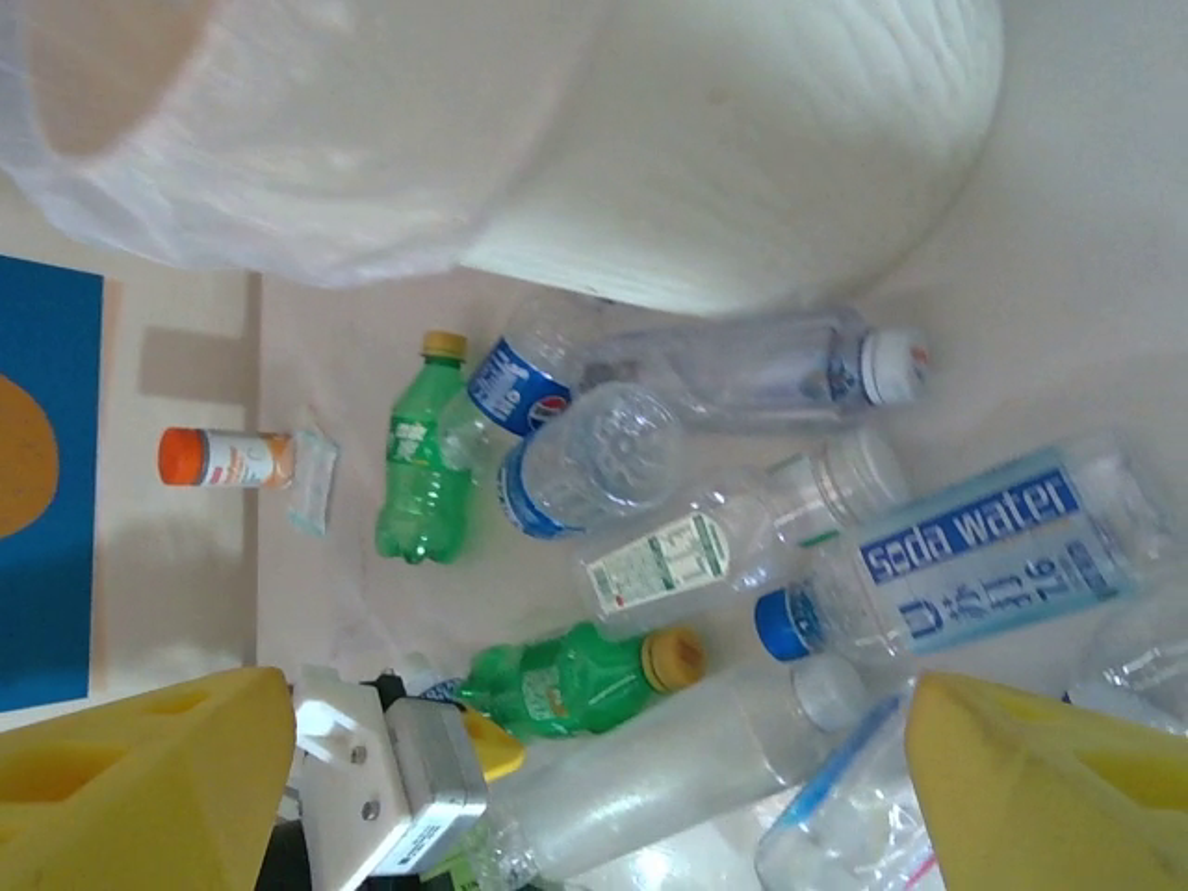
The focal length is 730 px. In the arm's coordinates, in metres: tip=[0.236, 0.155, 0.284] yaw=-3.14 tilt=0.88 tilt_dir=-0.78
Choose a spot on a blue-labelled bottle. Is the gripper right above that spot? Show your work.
Blue-labelled bottle: at (1053, 533)
Going straight down, the gripper lands at: (995, 594)
Offset right in the image ≈ 0.019 m
Offset up in the image ≈ 0.022 m
Image right, in the arm's axes = (cos(yaw), sin(yaw)) = (cos(-3.14), sin(-3.14)) = (-1.000, -0.002)
Image up, in the arm's axes = (-sin(yaw), cos(yaw)) = (0.002, -1.000)
Move = offset right × image right + offset up × image up = 0.019 × (-1.000, -0.002) + 0.022 × (0.002, -1.000) = (-0.019, -0.022) m
Goal = tip + move = (0.236, 0.155) + (-0.019, -0.022) = (0.217, 0.133) m
Distance to move = √((-0.019)² + (-0.022)²) = 0.029 m
Lined up (within 0.02 m)? 0.029 ≥ 0.02, so no
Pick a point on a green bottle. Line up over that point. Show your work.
Green bottle: at (576, 682)
Going straight down, the gripper lands at: (995, 594)
Offset right in the image ≈ -0.201 m
Offset up in the image ≈ -0.058 m
Image right, in the arm's axes = (cos(yaw), sin(yaw)) = (cos(-3.14), sin(-3.14)) = (-1.000, -0.002)
Image up, in the arm's axes = (-sin(yaw), cos(yaw)) = (0.002, -1.000)
Move = offset right × image right + offset up × image up = -0.201 × (-1.000, -0.002) + (-0.058) × (0.002, -1.000) = (0.201, 0.058) m
Goal = tip + move = (0.236, 0.155) + (0.201, 0.058) = (0.437, 0.213) m
Distance to move = √(0.201² + 0.058²) = 0.209 m
Lined up already (within 0.02 m)? 0.209 ≥ 0.02, so no
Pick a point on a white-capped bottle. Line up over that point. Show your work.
White-capped bottle: at (773, 372)
Going straight down, the gripper lands at: (995, 594)
Offset right in the image ≈ -0.088 m
Offset up in the image ≈ 0.093 m
Image right, in the arm's axes = (cos(yaw), sin(yaw)) = (cos(-3.14), sin(-3.14)) = (-1.000, -0.002)
Image up, in the arm's axes = (-sin(yaw), cos(yaw)) = (0.002, -1.000)
Move = offset right × image right + offset up × image up = -0.088 × (-1.000, -0.002) + 0.093 × (0.002, -1.000) = (0.088, -0.093) m
Goal = tip + move = (0.236, 0.155) + (0.088, -0.093) = (0.324, 0.062) m
Distance to move = √(0.088² + (-0.093)²) = 0.128 m
Lined up already (within 0.02 m)? 0.128 ≥ 0.02, so no
